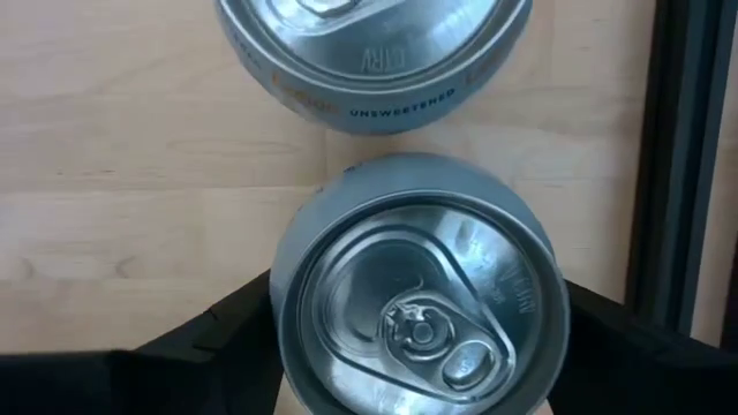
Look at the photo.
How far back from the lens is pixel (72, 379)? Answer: About 3.5 centimetres
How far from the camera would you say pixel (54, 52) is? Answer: About 17.0 centimetres
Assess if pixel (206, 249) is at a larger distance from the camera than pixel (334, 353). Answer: Yes
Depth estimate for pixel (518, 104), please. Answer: About 17.5 centimetres
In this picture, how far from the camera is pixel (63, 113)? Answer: About 17.5 centimetres
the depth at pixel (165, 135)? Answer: About 17.7 centimetres
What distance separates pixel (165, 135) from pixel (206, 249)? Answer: About 5.9 centimetres
